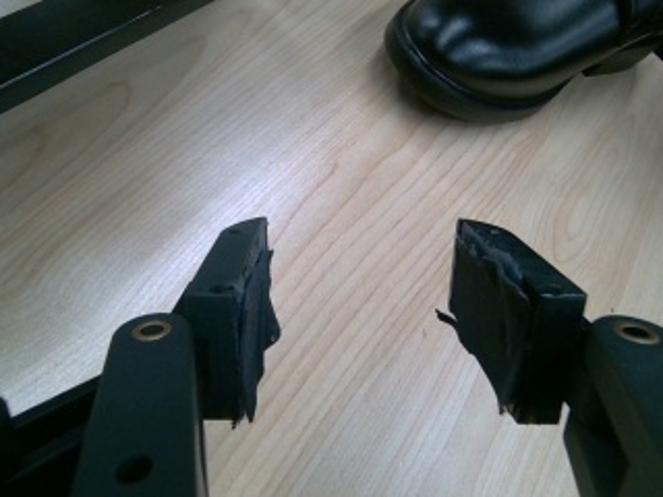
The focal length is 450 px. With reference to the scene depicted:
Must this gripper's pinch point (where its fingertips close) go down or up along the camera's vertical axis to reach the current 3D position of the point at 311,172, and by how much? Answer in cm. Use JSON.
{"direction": "up", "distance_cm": 3.9}

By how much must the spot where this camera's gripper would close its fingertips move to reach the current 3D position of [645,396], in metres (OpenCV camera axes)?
(0.034, 0.017, -0.054)

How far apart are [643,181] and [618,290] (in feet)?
0.341

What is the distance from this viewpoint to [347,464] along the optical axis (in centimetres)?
17.8

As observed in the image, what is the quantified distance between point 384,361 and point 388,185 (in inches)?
3.60

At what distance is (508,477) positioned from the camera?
202 mm

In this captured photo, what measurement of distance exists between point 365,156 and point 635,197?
0.207 meters

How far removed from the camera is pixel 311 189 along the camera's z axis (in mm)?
218

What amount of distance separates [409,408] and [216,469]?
0.275 ft

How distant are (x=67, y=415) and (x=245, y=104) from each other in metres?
0.185

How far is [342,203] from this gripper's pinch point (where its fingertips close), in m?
0.113

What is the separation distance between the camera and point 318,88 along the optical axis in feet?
0.801

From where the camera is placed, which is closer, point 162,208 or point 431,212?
point 162,208

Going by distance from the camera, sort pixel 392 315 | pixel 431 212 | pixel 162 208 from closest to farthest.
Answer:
pixel 162 208
pixel 392 315
pixel 431 212

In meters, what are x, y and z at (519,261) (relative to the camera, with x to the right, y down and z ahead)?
(0.034, 0.002, 0.083)

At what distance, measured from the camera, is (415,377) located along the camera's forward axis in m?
0.202

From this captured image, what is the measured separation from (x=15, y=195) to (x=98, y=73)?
6.9 centimetres

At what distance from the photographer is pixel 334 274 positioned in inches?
8.12

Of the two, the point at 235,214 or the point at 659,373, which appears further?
the point at 235,214

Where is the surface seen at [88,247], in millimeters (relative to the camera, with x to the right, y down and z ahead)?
(-94, 0, 170)

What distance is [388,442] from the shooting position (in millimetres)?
187

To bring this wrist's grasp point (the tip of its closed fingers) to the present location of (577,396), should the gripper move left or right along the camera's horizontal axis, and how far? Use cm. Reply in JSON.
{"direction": "right", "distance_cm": 3.4}

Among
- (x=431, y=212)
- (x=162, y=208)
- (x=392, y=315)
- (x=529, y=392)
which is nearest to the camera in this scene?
(x=529, y=392)

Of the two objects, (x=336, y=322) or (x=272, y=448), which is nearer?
(x=272, y=448)

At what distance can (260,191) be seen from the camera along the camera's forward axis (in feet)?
0.680

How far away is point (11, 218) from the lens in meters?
0.164

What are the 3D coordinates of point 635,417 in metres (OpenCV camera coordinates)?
(0.037, 0.021, 0.056)
